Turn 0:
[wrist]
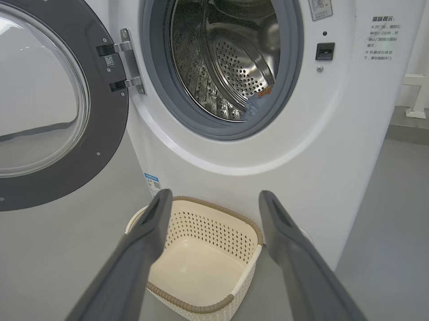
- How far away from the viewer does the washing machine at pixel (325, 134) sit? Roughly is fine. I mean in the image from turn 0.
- 33 centimeters
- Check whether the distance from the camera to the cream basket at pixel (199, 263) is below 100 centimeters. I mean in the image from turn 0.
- yes
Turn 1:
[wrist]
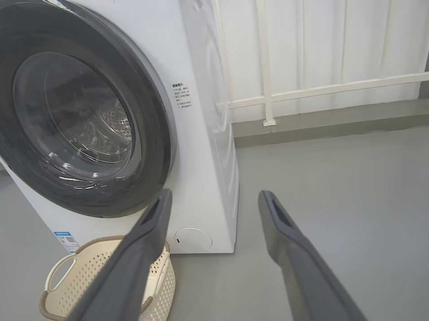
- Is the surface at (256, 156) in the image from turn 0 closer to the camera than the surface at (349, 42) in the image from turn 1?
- yes
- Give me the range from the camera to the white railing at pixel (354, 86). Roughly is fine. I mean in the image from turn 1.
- 110 centimeters
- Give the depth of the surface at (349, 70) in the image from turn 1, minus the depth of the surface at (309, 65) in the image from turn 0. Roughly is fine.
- 79 centimeters
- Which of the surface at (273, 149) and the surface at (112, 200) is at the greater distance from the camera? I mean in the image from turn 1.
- the surface at (273, 149)
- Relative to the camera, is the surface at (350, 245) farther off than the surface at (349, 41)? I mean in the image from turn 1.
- no
